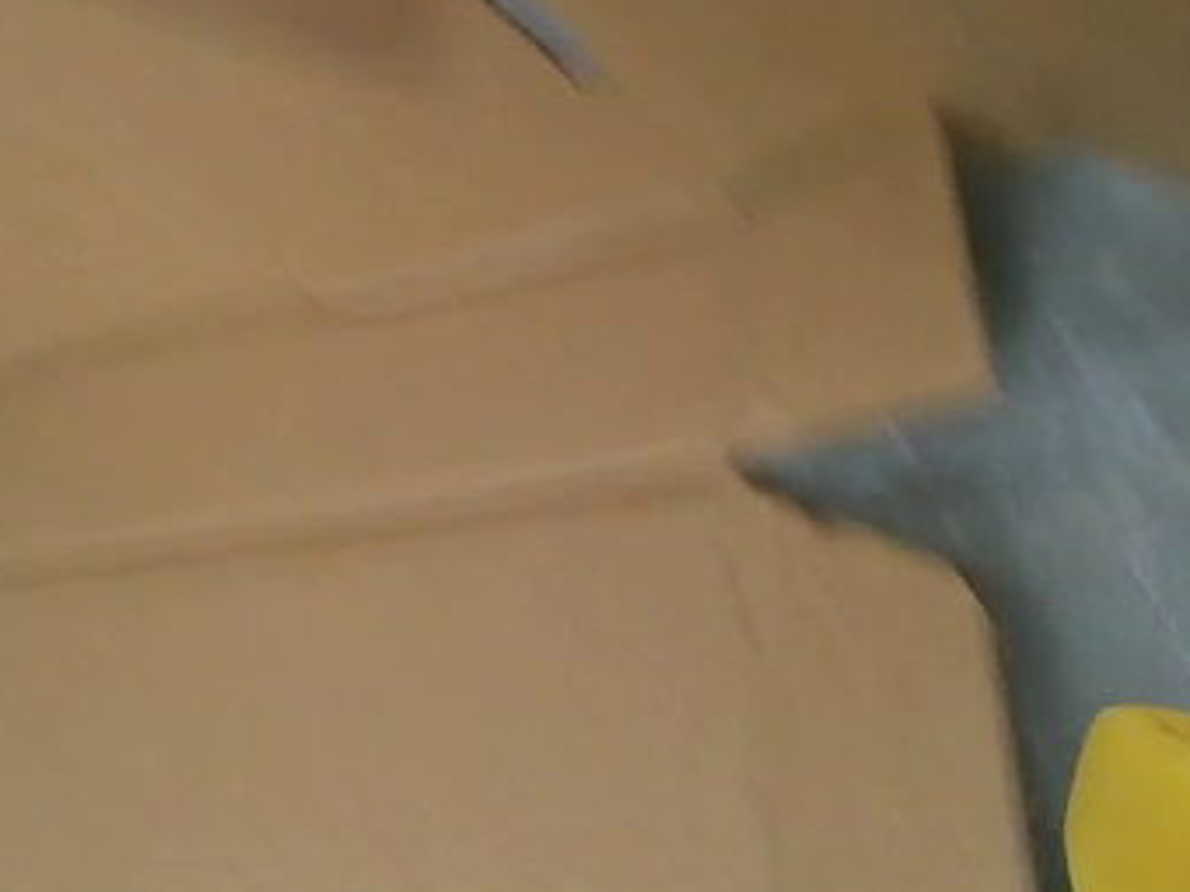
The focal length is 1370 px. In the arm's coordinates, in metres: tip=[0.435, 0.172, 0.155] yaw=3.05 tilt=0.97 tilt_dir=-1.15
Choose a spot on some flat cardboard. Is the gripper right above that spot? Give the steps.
Flat cardboard: at (414, 484)
Spot straight below the gripper: (1036, 766)
Offset right in the image ≈ -0.112 m
Offset up in the image ≈ 0.053 m
Image right, in the arm's axes = (cos(yaw), sin(yaw)) = (cos(3.05), sin(3.05)) = (-0.996, 0.091)
Image up, in the arm's axes = (-sin(yaw), cos(yaw)) = (-0.091, -0.996)
Move = offset right · image right + offset up · image up = -0.112 · (-0.996, 0.091) + 0.053 · (-0.091, -0.996) = (0.107, -0.063) m
Goal = tip + move = (0.435, 0.172) + (0.107, -0.063) = (0.542, 0.109) m
Length of the move = √(0.107² + (-0.063)²) = 0.124 m
Lined up (within 0.02 m)? 0.124 ≥ 0.02, so no
